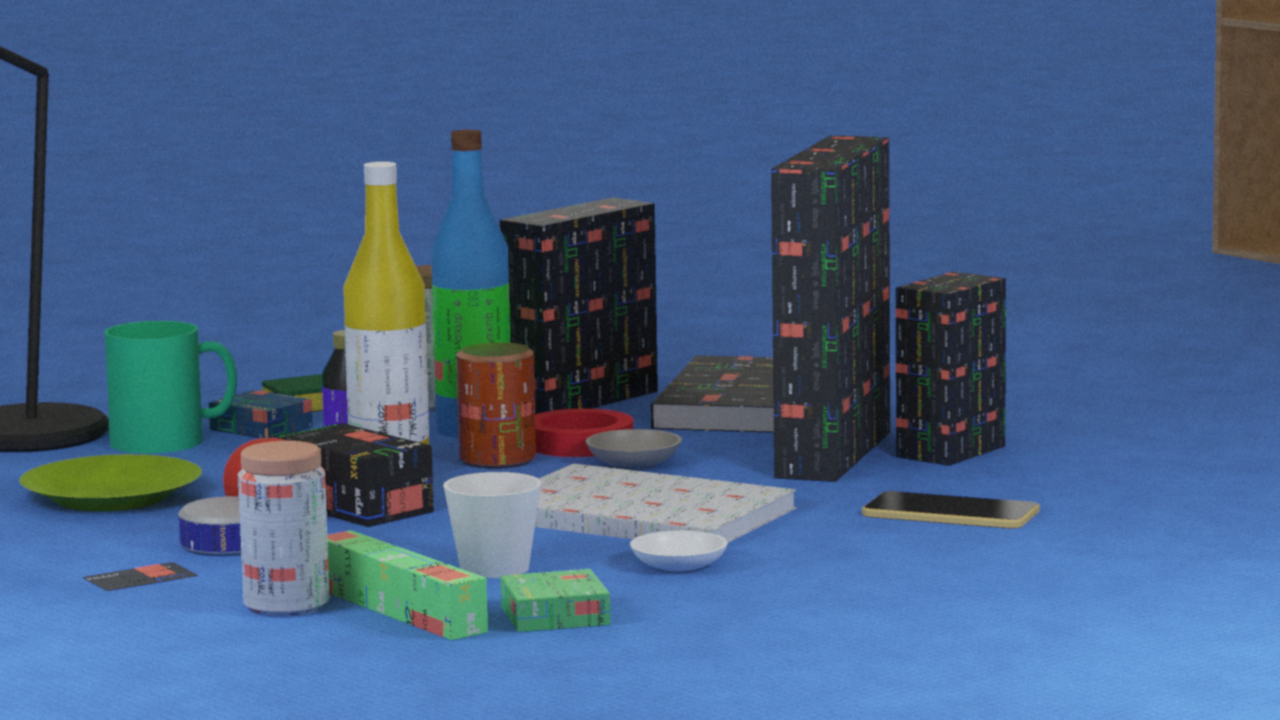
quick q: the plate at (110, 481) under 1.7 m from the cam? No.
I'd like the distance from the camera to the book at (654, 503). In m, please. Roughly 3.38 m.
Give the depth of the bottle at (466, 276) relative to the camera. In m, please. Maybe 3.69 m.
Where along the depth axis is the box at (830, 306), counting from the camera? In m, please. 3.49 m or so.
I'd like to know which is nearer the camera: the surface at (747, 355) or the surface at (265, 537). the surface at (265, 537)
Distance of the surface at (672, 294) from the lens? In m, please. About 4.43 m from the camera.
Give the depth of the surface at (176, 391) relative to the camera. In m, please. Looks like 3.68 m.
